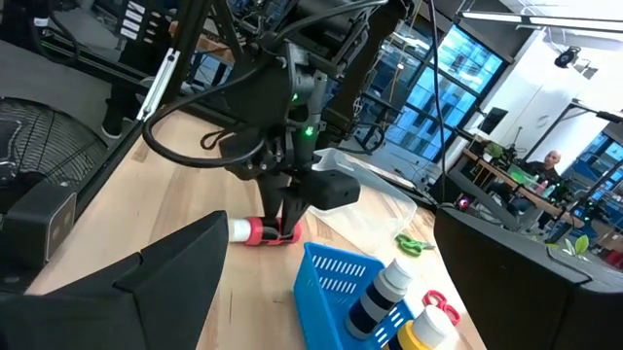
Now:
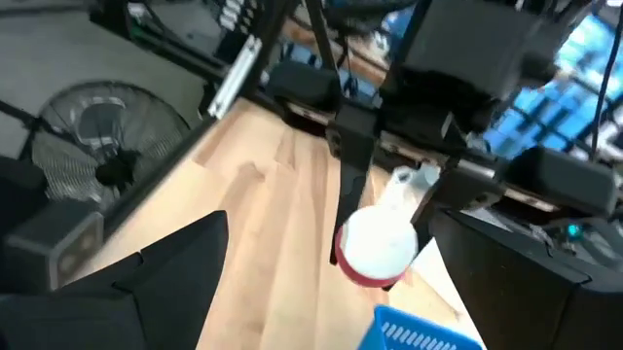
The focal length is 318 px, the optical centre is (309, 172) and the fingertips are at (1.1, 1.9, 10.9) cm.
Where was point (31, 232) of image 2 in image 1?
[28, 206]
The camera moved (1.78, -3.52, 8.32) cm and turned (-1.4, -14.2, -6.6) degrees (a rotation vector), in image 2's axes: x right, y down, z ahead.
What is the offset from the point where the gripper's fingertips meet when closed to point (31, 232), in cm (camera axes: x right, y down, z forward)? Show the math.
Same point in image 1: (28, 206)
Lens distortion: small
Corrected for the turn = (28, 206) rotated by (1.4, 14.2, 6.6) degrees = (144, 170)
Disparity in x = 144 - 31 = 113 px
Pixels from centre = 144 - 309 = -165 px
Depth = (focal length · move right - pixels from centre · move ahead) / disparity = (318 · 1.78 - (-165) · 8.32) / 113 = (566.04 - (-1372.8)) / 113 = 1938.84 / 113 = 17.2 cm
Right of the camera ≈ -15.3 cm
Down from the camera ≈ 3.3 cm
From the fingertips = (right, down, depth) - fingertips = (-15.3, 3.3, 17.2) - (1.1, 1.9, 10.9) = (-16.4, 1.4, 6.3) cm
Between the fingers? no
